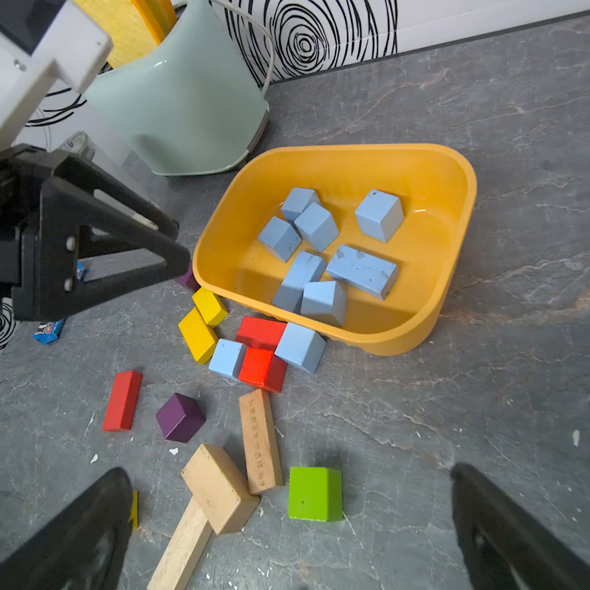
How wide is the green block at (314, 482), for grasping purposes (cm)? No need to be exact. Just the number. 4
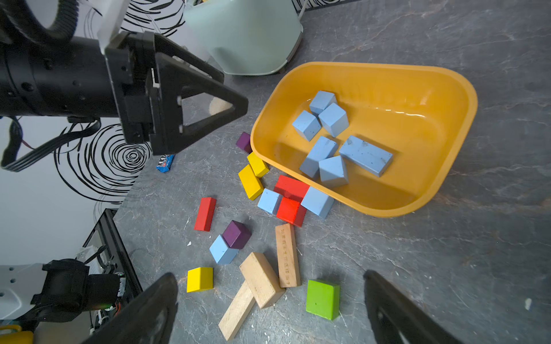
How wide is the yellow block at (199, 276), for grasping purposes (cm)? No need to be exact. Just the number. 4
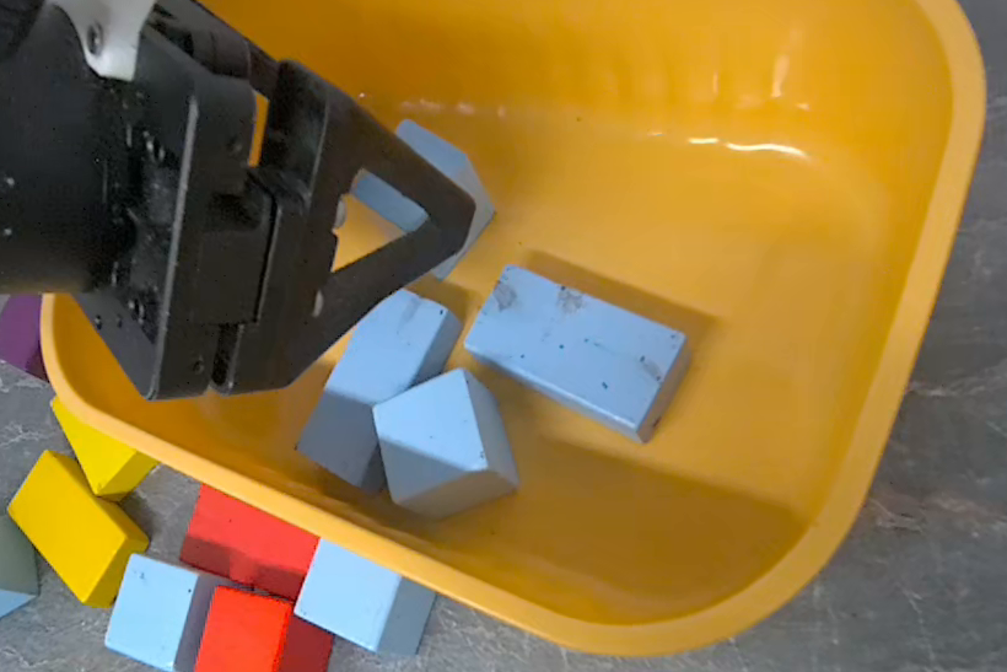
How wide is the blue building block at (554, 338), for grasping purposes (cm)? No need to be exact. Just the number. 3
